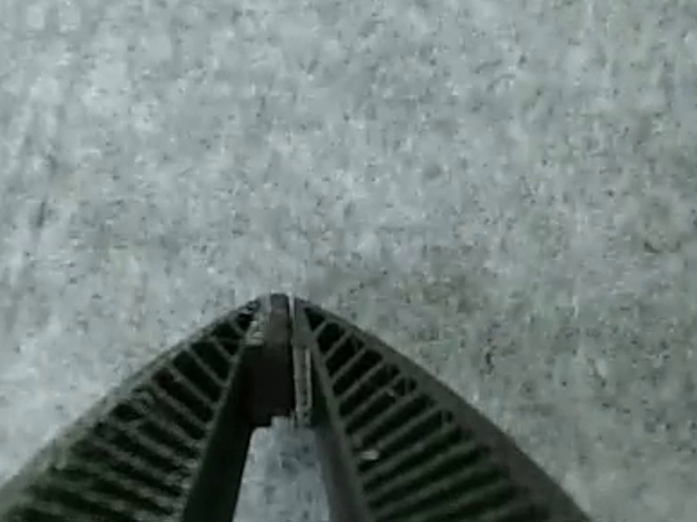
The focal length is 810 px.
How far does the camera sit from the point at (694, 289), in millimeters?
135 mm
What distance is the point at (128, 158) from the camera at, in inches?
5.3 in
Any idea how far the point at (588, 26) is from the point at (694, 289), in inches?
1.8 in
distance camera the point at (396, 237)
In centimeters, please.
13.4 cm
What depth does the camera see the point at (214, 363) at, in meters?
0.114 m
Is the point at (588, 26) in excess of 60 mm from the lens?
yes
